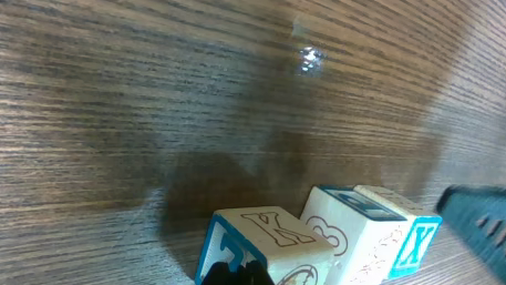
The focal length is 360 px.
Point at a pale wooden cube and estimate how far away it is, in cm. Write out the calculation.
Pixel: (259, 234)
Opposite edges: (207, 235), (325, 276)
Size in the image = sqrt((325 - 207)**2 + (276 - 235)**2) = 125 px
Physical size ~ 4.0 cm
Distance = focal length * physical size / size in the image = 360 * 4.0 / 125 = 11.5 cm
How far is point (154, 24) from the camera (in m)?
0.085
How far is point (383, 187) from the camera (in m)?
0.181
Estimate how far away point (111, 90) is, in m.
0.085
